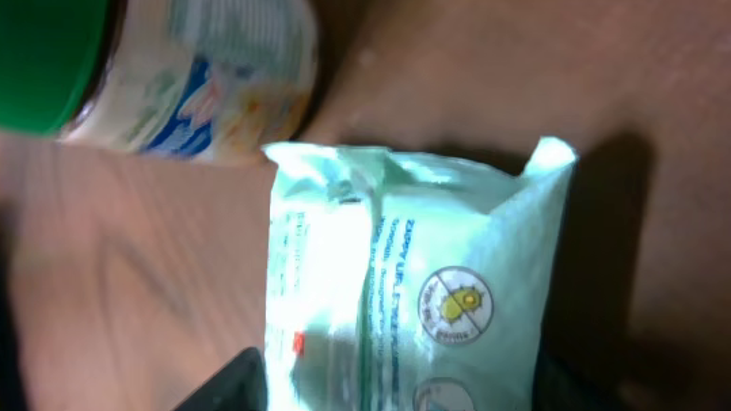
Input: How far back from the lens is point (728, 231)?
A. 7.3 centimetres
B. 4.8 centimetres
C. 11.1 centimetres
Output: A
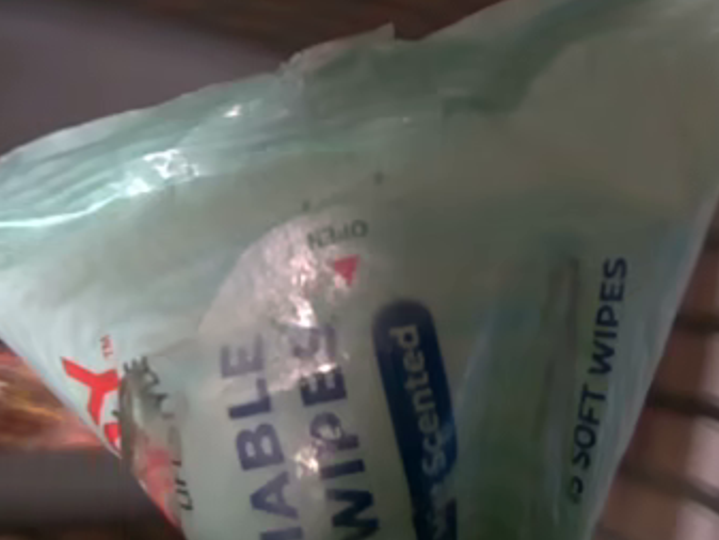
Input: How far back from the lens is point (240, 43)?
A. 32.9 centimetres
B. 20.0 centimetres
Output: A
